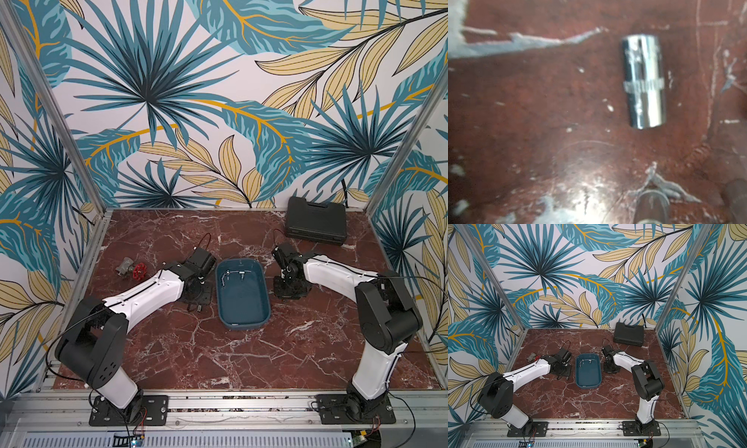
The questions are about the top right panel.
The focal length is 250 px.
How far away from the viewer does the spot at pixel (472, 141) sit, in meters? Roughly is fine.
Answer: 0.11 meters
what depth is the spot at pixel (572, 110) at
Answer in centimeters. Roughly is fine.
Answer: 9 centimeters
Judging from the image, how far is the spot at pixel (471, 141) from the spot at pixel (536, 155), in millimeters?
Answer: 24 millimeters
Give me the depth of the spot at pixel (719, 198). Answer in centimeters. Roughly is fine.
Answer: 8 centimeters
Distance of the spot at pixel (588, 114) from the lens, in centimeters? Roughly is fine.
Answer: 9 centimeters
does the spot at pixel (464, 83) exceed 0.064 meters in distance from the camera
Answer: yes
